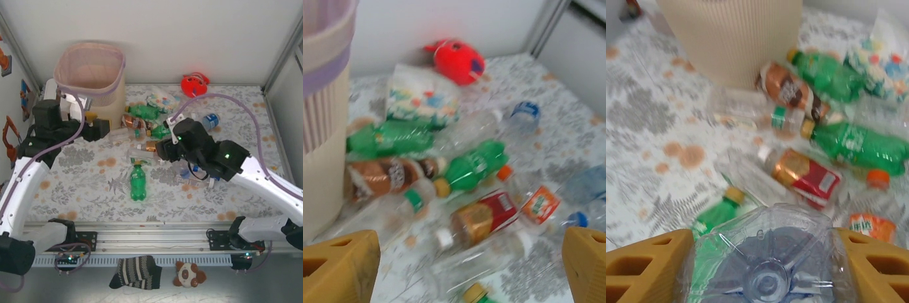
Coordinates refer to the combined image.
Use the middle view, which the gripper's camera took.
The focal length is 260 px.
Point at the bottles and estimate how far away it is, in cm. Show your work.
Pixel: (468, 165)
Edges: (462, 155), (478, 182)
Size in pixels = sqrt((478 - 462)**2 + (182 - 155)**2) = 31 px
Real size ~ 5.3 cm
Depth = focal length * real size / size in pixels = 260 * 5.3 / 31 = 44.5 cm
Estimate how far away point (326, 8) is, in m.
0.243
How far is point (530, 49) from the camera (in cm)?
92.6
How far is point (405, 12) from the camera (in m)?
0.565
